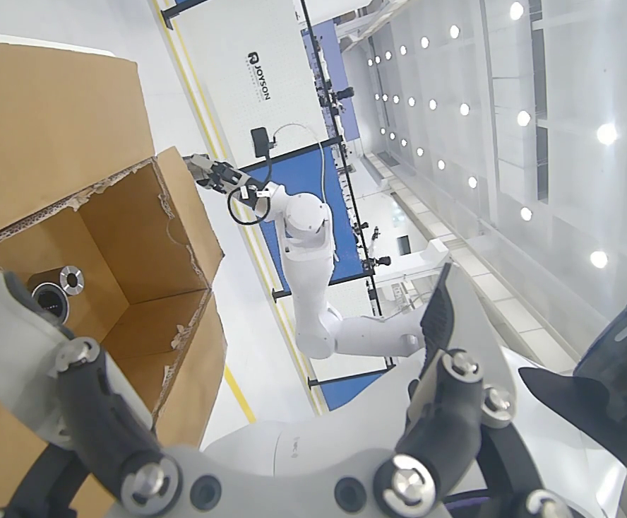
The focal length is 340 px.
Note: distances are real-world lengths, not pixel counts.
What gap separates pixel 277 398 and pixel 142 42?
304.9 centimetres

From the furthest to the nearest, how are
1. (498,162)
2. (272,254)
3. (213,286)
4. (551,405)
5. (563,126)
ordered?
(498,162), (563,126), (272,254), (213,286), (551,405)

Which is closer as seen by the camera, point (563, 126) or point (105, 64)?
point (105, 64)

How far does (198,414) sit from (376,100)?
853.5 cm

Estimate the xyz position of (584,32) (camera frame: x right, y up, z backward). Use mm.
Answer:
(3333, 2757, -4122)

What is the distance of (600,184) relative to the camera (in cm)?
456.1

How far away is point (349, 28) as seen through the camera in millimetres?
6928

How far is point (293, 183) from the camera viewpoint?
324.2 cm

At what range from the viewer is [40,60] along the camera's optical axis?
0.230 metres

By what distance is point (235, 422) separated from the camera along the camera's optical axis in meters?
2.262

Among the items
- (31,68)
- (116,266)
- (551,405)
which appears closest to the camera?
(31,68)

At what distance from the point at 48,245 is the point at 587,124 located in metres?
5.894

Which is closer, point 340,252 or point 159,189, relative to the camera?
point 159,189

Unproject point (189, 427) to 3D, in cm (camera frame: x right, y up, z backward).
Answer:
(-15.4, -21.1, -40.7)

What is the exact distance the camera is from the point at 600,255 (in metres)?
4.840

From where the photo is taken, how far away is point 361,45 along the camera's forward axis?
7434 mm

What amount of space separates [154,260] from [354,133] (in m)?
7.536

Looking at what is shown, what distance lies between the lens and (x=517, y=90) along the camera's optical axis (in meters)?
5.342

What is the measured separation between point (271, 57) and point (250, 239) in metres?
1.701

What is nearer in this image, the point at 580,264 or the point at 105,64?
the point at 105,64

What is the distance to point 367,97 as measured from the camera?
7856mm

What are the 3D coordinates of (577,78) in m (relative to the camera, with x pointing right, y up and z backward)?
(3.402, 2.317, -4.404)

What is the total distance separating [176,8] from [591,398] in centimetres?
331.0
